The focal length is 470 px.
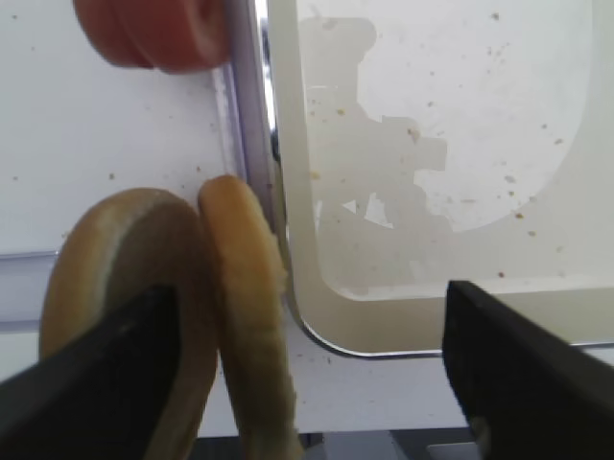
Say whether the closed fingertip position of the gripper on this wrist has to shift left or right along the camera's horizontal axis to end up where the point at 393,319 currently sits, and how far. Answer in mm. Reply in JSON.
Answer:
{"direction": "right", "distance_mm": 33}

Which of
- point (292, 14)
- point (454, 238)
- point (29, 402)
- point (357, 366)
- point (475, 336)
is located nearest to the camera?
point (29, 402)

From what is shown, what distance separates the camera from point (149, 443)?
103 millimetres

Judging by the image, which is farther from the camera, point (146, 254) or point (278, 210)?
point (278, 210)

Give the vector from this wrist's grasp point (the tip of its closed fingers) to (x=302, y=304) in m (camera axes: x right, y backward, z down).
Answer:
(-0.003, -0.055, 0.008)

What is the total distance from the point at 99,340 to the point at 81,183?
0.367 ft

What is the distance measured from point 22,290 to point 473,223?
0.186 m

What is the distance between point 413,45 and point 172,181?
0.101 metres

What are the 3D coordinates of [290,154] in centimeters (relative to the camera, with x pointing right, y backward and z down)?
(-0.7, -17.3, -2.0)

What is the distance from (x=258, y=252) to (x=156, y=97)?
86 mm

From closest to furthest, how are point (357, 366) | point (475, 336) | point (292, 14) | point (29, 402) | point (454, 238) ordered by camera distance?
point (29, 402), point (475, 336), point (292, 14), point (454, 238), point (357, 366)

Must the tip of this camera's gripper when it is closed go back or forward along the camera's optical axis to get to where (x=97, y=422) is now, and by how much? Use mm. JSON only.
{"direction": "back", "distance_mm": 42}

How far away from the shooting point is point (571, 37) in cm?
15.8

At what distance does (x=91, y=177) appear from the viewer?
7.15 inches

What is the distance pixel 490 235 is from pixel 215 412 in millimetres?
145

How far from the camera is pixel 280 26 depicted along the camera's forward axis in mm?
159

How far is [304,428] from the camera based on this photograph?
0.219 meters

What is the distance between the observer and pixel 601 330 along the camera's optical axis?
174mm

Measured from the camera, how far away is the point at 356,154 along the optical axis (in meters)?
0.174

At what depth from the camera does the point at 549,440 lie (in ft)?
0.238

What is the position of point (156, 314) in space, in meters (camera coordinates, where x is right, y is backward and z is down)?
(-0.033, -0.104, 0.024)

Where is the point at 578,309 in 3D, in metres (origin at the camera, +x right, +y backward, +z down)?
(0.104, -0.183, 0.039)

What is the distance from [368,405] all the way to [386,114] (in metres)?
0.131

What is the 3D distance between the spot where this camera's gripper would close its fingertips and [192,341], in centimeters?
3.9

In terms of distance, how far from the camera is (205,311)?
146 millimetres

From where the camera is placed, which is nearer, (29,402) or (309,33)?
(29,402)

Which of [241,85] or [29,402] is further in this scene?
[241,85]
